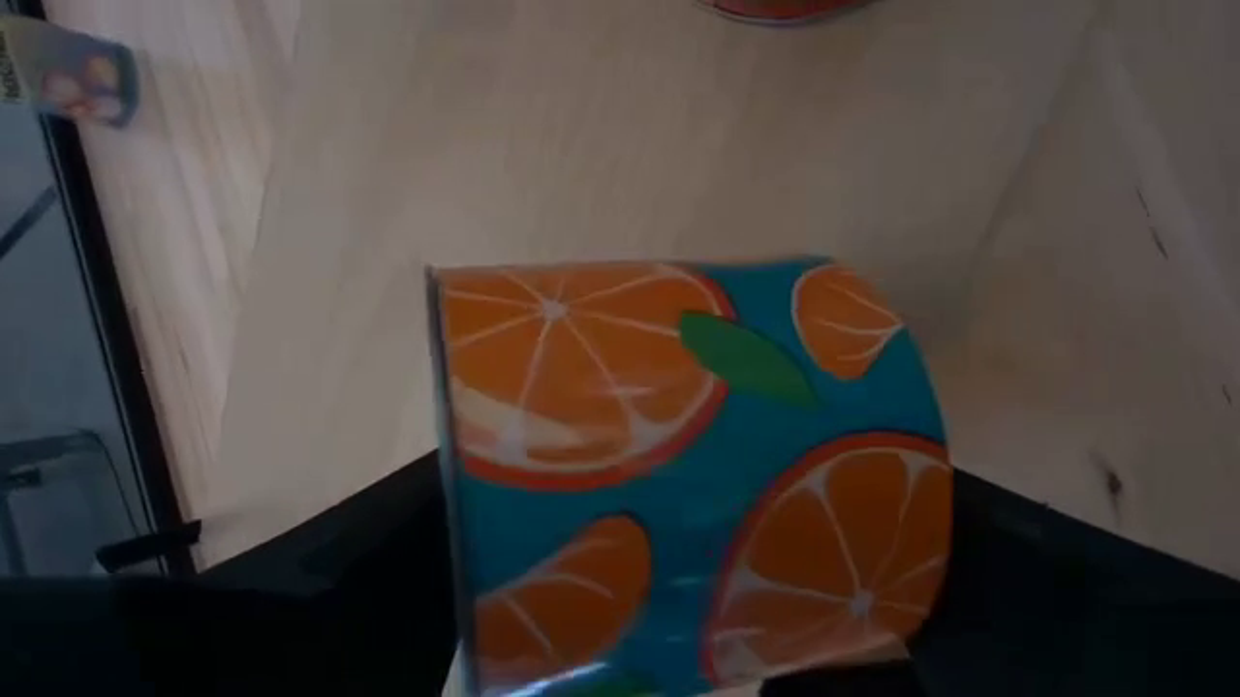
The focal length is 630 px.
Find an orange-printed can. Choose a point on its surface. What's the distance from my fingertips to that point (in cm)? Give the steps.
Where the fingertips would meet: pixel (682, 464), depth: about 11.0 cm
Orange-printed can: pixel (690, 475), depth: about 6.9 cm
Forward = object depth - fingertip depth = 6.9 - 11.0 = -4.1 cm
Right of the fingertips: about -0.3 cm
Down from the fingertips: about -0.6 cm
Total distance = sqrt(forward^2 + right^2 + down^2) = sqrt((-4.1)^2 + (-0.3)^2 + (-0.6)^2) = 4.2 cm
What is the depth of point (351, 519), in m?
0.07
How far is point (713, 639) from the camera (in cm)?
7.2
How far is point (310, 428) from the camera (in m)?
0.21
